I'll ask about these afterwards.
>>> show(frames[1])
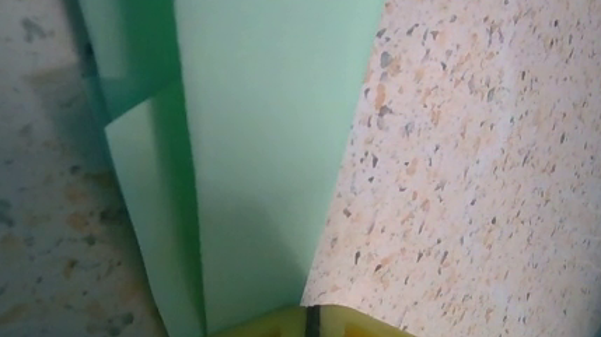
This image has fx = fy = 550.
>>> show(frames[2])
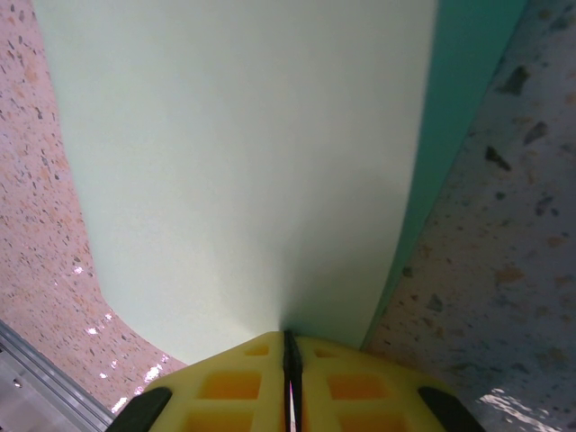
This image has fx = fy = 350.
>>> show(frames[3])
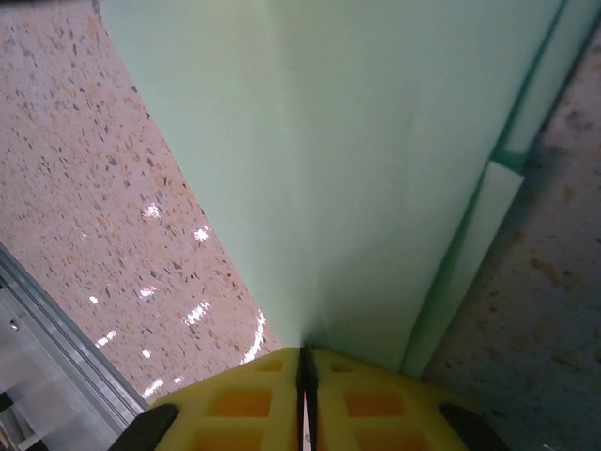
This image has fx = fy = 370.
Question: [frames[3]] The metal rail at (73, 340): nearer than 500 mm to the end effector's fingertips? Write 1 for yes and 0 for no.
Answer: 1

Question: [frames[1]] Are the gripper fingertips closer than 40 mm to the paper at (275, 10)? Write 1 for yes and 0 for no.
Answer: 0

